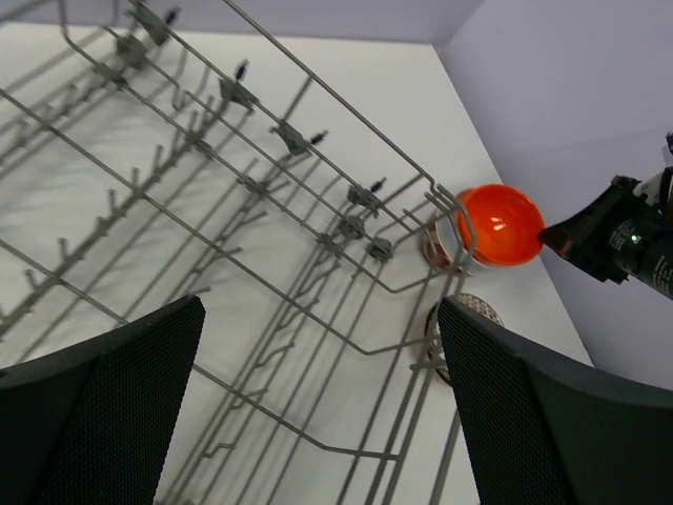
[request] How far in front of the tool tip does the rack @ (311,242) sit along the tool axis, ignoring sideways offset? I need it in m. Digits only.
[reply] 0.252
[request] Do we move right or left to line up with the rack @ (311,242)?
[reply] left
